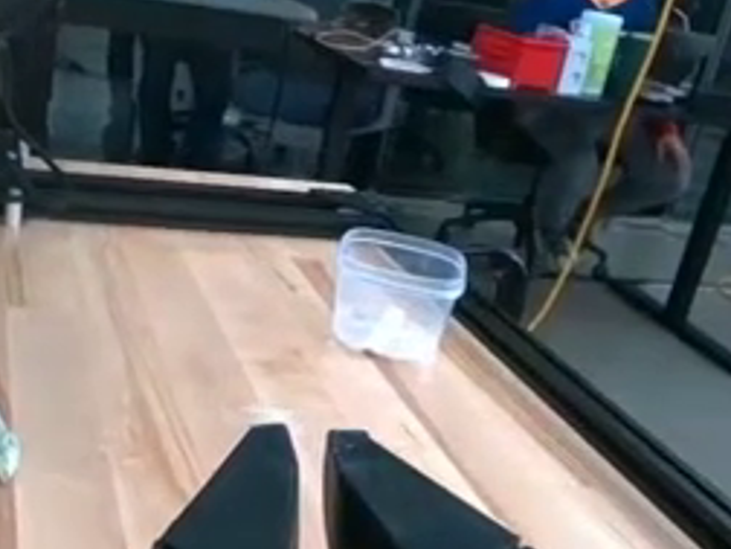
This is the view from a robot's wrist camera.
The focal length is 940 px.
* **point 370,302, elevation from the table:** 29 mm
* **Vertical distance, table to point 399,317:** 25 mm
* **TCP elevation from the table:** 188 mm
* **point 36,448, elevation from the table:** 0 mm
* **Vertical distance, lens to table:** 245 mm
